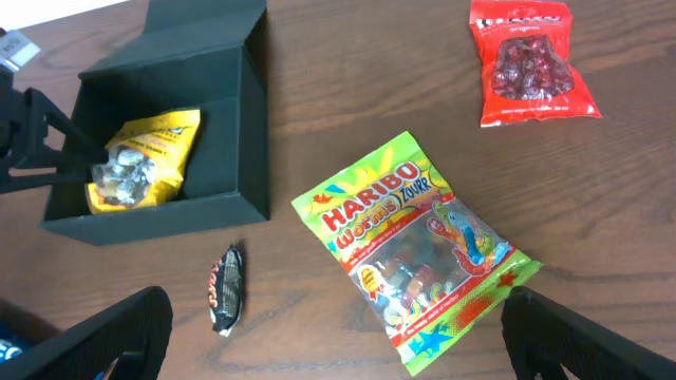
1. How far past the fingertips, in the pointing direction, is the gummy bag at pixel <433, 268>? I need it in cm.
approximately 16.7 centimeters
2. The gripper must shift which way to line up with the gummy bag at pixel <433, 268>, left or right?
right
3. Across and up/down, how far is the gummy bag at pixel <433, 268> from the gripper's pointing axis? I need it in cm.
8.3 centimeters to the right / 11.3 centimeters down
